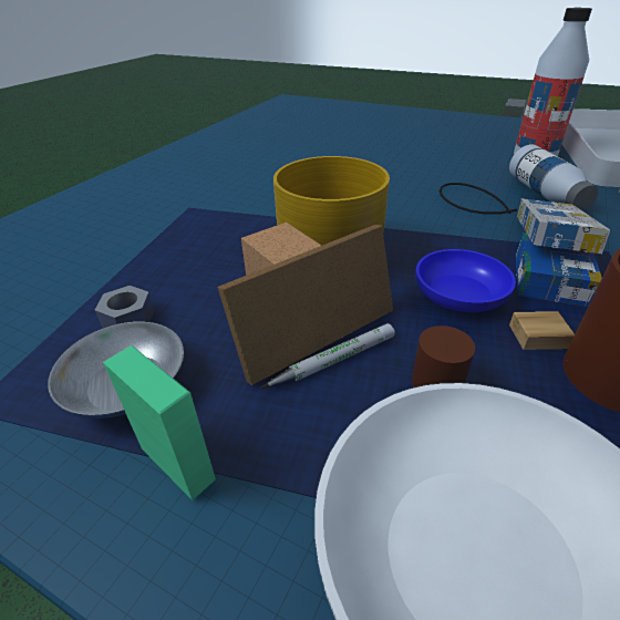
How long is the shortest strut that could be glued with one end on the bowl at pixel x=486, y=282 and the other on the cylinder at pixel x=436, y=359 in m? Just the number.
0.06

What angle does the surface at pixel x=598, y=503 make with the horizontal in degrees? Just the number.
40

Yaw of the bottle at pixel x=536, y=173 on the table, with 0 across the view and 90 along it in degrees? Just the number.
79

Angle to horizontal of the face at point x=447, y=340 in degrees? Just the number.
0

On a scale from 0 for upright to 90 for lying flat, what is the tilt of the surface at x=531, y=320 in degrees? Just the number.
90

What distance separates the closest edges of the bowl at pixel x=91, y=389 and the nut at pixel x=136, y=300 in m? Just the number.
0.02

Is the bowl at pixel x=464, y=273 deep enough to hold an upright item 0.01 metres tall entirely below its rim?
yes

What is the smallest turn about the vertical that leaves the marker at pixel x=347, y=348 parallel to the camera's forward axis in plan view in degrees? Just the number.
60

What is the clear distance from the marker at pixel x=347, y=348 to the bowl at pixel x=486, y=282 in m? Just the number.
0.05

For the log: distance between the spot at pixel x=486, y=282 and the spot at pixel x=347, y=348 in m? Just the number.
0.16

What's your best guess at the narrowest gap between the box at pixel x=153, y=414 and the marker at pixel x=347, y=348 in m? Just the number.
0.06

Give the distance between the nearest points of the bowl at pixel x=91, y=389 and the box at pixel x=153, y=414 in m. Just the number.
0.01

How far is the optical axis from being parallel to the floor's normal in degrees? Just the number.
51

